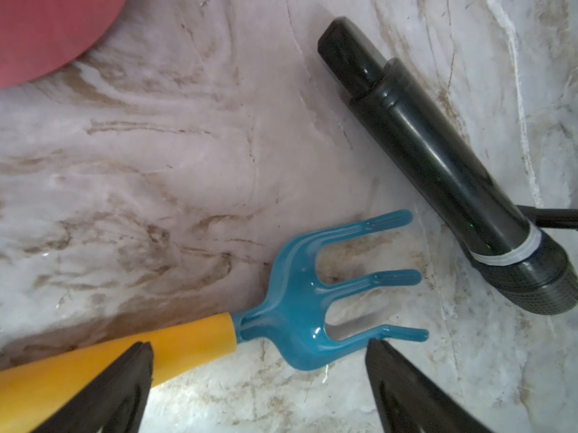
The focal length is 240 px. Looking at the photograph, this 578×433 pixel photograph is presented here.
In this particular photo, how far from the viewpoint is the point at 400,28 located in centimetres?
17.2

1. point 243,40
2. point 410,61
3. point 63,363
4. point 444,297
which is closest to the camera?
point 63,363

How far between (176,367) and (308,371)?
3.20 inches

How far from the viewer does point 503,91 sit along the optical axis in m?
0.220

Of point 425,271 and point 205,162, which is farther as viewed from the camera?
point 425,271

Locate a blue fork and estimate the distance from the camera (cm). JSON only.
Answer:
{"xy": [298, 322], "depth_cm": 13.5}

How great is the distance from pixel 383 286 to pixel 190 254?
0.403 ft

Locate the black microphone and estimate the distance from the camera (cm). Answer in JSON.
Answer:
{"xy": [445, 169], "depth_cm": 15.7}

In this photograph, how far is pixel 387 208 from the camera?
171 mm

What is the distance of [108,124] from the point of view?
0.101 metres

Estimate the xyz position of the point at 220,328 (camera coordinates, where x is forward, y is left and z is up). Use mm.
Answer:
(111, 32, -49)

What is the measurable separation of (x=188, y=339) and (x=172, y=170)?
0.074m

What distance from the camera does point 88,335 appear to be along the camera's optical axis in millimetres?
99

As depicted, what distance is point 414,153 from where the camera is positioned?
15.4 centimetres

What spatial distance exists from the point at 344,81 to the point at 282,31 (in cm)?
4.3

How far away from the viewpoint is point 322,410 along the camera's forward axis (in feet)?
0.506

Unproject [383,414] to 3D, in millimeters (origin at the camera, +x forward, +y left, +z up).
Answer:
(90, -32, -65)

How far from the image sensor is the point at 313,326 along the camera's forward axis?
0.140 metres

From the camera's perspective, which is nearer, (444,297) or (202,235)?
(202,235)
